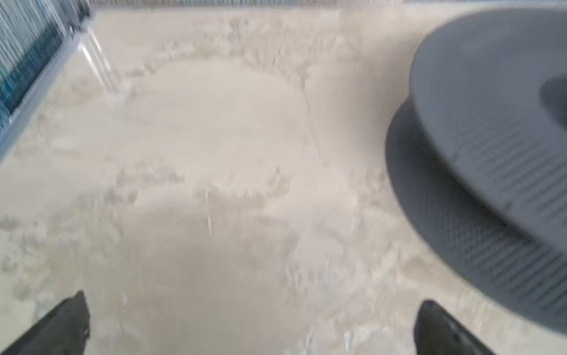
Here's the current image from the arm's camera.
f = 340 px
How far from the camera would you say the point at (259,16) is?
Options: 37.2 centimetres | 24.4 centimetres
37.2 centimetres
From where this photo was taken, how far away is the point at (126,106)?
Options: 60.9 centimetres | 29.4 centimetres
29.4 centimetres
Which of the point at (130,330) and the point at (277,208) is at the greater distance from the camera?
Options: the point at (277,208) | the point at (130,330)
the point at (277,208)
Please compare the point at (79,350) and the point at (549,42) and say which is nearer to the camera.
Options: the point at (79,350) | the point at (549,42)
the point at (79,350)
